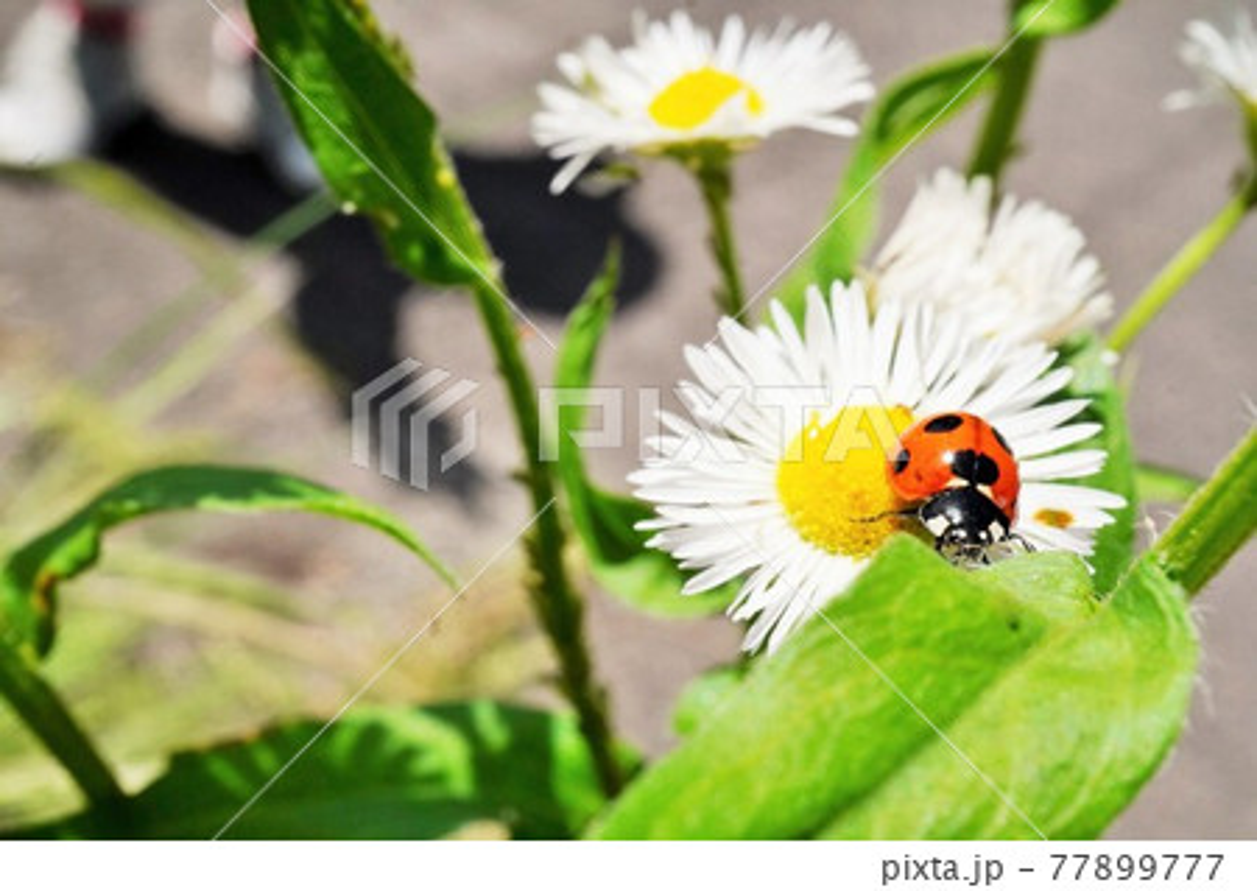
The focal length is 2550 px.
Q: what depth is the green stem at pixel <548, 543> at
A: The depth is 131 mm.
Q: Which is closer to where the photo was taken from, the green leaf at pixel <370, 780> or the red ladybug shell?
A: The red ladybug shell is closer to the camera.
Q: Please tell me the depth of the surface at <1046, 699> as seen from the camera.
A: Estimated at 99 mm.
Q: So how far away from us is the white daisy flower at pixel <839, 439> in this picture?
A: 122 mm, roughly.
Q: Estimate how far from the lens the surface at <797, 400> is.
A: Somewhere near 121 mm.
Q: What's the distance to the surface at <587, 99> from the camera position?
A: The depth is 144 mm.
